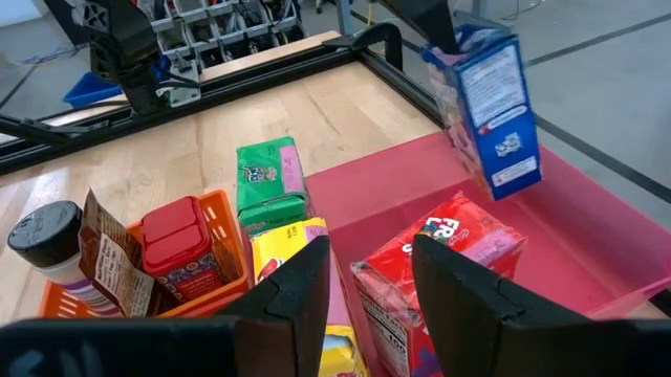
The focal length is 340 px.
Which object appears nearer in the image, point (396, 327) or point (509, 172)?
point (396, 327)

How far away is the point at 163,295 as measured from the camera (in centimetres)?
26.4

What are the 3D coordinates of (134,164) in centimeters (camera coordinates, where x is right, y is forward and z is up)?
(-28.8, 47.8, 3.7)

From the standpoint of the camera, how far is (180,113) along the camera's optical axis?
1.826ft

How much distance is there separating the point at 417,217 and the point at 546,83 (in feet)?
6.639

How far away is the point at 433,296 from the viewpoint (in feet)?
0.287

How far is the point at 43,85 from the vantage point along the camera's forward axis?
111.91 inches

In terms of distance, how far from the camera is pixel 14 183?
495mm

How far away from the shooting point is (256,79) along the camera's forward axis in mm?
579

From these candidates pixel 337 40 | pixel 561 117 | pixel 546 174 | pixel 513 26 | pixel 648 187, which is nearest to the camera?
pixel 546 174

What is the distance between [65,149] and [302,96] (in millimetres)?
380

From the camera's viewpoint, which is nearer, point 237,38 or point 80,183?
point 80,183

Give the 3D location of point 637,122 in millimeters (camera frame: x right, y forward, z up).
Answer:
(1370, 1536, 316)

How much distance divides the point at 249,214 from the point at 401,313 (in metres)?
0.101

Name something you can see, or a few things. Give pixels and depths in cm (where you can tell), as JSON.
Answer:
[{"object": "red jar", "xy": [178, 241], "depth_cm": 23.8}, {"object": "red box", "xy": [419, 226], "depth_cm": 16.8}, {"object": "yellow box", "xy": [285, 251]}, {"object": "green box", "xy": [268, 179], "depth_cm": 21.4}]

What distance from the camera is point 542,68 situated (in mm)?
2023

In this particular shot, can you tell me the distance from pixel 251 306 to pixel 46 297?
289mm

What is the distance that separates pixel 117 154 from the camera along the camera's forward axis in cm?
50.8
